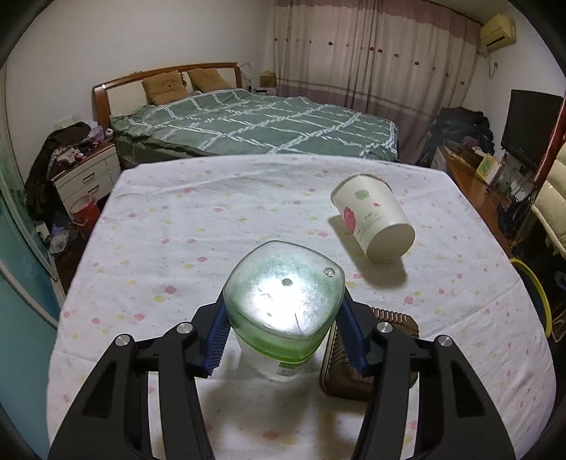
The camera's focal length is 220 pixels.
I'd like the distance from the camera to the spot at 324,115. Round it. Don't use digits.
=> One hundred fifty-five centimetres
I'd like the distance from the camera to the spot at 300,166. Round it. Don't use digits.
=> Thirty-one centimetres
I'd like the distance from the camera to the spot at 116,154. Round it. Don't use digits.
=> One hundred twenty-six centimetres
I'd like the distance from the camera to the spot at 454,155. Round it. Don't use digits.
=> One hundred thirty-three centimetres
I'd like the distance from the camera to the spot at 367,302. Round it. Don't use digits.
=> Seventeen centimetres
